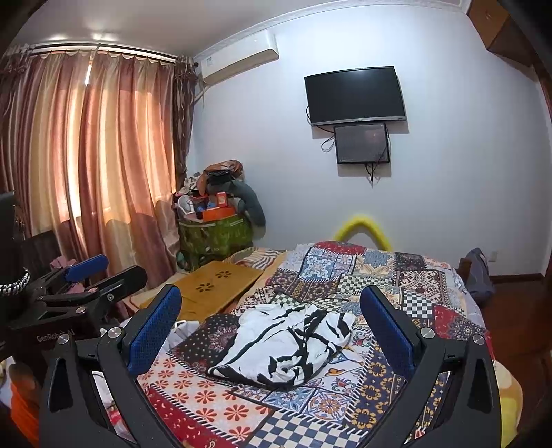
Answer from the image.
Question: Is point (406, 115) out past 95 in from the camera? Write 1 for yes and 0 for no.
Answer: 0

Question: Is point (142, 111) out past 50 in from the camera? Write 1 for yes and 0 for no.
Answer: 1

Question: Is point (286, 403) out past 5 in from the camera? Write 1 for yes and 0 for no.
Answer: 1

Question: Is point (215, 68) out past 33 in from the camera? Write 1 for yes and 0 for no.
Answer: 1

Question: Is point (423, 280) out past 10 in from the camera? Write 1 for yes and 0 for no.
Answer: 1

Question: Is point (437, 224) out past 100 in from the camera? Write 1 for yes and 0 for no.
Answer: 0

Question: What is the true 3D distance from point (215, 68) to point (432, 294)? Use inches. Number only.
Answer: 94.7

